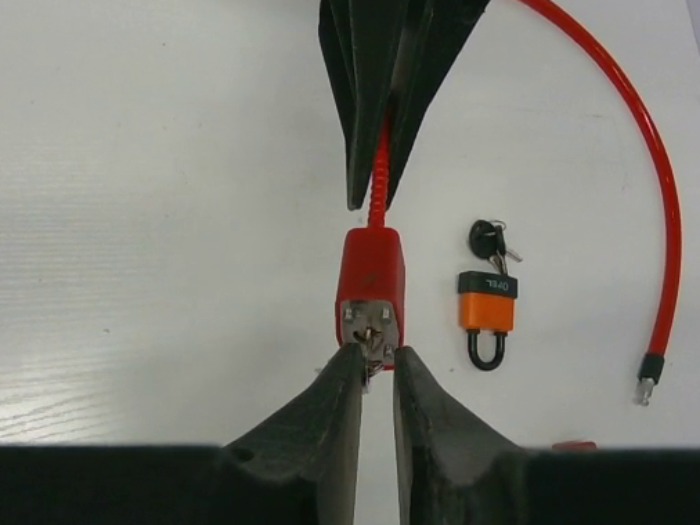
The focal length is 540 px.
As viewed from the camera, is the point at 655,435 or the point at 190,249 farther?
the point at 655,435

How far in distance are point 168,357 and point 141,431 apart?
0.045 m

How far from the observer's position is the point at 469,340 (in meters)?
0.396

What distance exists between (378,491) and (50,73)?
33.2cm

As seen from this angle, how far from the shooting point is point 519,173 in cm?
46.3

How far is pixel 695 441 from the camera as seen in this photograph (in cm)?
47.2

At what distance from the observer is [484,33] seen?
0.485m

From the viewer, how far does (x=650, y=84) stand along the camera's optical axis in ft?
1.842

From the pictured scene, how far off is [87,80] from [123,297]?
0.138 m

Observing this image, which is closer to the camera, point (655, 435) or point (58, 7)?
point (58, 7)

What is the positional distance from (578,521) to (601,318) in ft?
1.574

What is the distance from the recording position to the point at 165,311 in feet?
1.086

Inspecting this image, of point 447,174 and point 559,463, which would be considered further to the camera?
point 447,174

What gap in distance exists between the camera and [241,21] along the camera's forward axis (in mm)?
396

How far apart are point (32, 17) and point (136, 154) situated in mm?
101

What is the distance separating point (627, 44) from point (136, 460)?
65.4 centimetres

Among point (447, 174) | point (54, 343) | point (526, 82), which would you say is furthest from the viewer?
point (526, 82)

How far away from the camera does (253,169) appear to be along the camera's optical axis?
374mm

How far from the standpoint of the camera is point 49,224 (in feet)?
1.050

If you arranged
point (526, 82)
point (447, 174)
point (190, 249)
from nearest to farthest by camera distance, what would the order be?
point (190, 249) < point (447, 174) < point (526, 82)

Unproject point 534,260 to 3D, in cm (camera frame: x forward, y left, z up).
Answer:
(44.7, -15.5, 0.2)

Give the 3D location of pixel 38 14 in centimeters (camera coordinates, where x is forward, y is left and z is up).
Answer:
(34.6, 18.9, 15.1)

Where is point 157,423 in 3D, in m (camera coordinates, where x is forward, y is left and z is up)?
(0.315, 0.112, -0.094)
